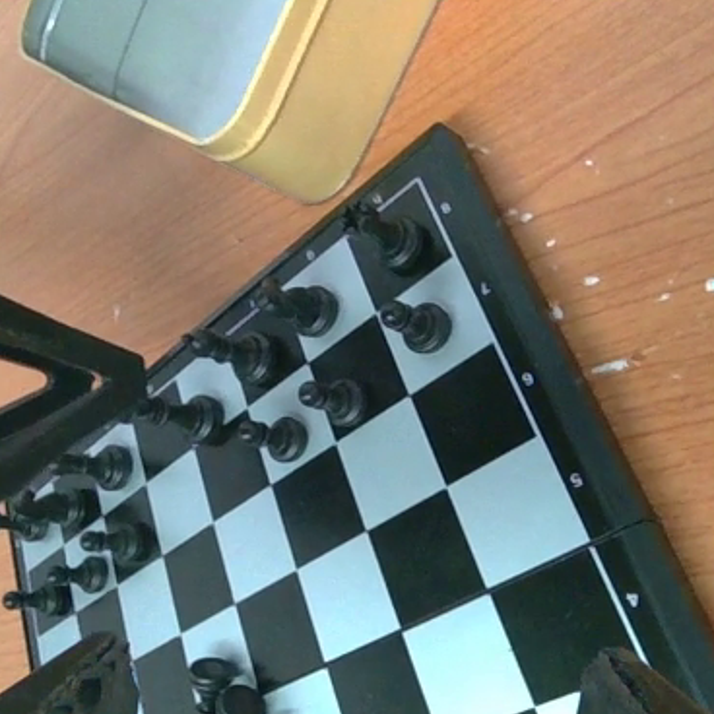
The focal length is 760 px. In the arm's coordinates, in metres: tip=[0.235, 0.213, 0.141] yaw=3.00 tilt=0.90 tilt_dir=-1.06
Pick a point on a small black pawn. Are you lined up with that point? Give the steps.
Small black pawn: at (421, 324)
Where the gripper would land if it went straight down: (657, 618)
Gap right in the picture ≈ -0.058 m
Gap up in the picture ≈ 0.083 m
Picture right, in the arm's axes = (cos(yaw), sin(yaw)) = (cos(3.00), sin(3.00)) = (-0.990, 0.141)
Picture up, in the arm's axes = (-sin(yaw), cos(yaw)) = (-0.141, -0.990)
Move = gap right × picture right + gap up × picture up = -0.058 × (-0.990, 0.141) + 0.083 × (-0.141, -0.990) = (0.046, -0.090) m
Target = tip + move = (0.235, 0.213) + (0.046, -0.090) = (0.281, 0.123) m
Length of the move = √(0.046² + (-0.090)²) = 0.101 m
Lined up (within 0.02 m)? 0.101 ≥ 0.02, so no
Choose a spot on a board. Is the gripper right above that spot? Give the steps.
Board: at (418, 584)
Where the gripper would land if it went straight down: (657, 618)
Gap right in the picture ≈ -0.068 m
Gap up in the picture ≈ 0.008 m
Picture right, in the arm's axes = (cos(yaw), sin(yaw)) = (cos(3.00), sin(3.00)) = (-0.990, 0.141)
Picture up, in the arm's axes = (-sin(yaw), cos(yaw)) = (-0.141, -0.990)
Move = gap right × picture right + gap up × picture up = -0.068 × (-0.990, 0.141) + 0.008 × (-0.141, -0.990) = (0.066, -0.018) m
Target = tip + move = (0.235, 0.213) + (0.066, -0.018) = (0.301, 0.195) m
Length of the move = √(0.066² + (-0.018)²) = 0.068 m
Lined up (within 0.02 m)? 0.068 ≥ 0.02, so no
